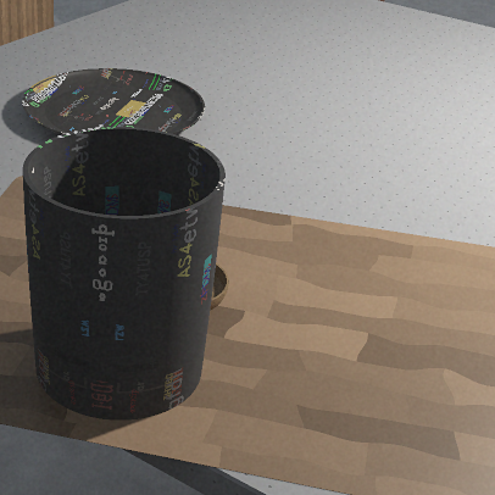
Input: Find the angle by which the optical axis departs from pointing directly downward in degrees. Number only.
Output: 59
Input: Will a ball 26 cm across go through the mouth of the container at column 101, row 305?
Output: No
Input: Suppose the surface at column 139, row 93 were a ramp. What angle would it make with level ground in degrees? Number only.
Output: 1
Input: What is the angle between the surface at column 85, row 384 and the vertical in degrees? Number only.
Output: 2
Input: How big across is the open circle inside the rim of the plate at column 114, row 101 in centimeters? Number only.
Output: 21
